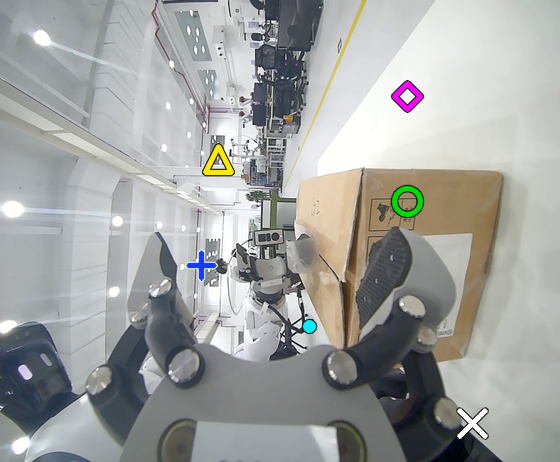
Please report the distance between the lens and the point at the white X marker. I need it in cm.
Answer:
It's roughly 21.6 cm from the lens.
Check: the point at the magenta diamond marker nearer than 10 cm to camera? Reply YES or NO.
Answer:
NO
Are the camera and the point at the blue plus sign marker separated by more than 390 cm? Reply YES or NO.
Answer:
YES
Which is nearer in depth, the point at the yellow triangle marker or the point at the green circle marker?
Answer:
The point at the green circle marker is closest.
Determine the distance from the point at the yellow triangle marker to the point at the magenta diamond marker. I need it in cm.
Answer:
It comes to 731.9 cm.
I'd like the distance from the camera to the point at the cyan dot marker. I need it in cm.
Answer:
Looks like 314.7 cm.
